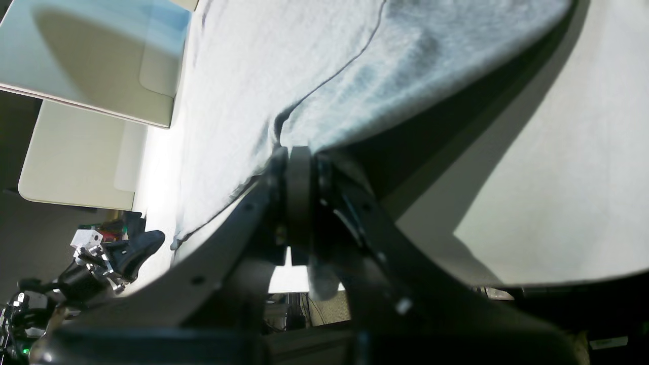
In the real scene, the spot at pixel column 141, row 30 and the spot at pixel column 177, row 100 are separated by 23.0 centimetres, point to point.
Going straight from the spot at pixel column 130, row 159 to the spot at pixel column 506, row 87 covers 186.2 centimetres.
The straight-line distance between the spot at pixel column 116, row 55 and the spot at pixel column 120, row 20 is 11.1 centimetres.
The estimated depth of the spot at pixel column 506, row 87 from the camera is 13.1 centimetres.
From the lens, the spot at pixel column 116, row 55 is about 81.1 centimetres away.
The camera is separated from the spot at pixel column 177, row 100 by 88.7 centimetres.
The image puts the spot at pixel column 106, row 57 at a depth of 79.6 centimetres.
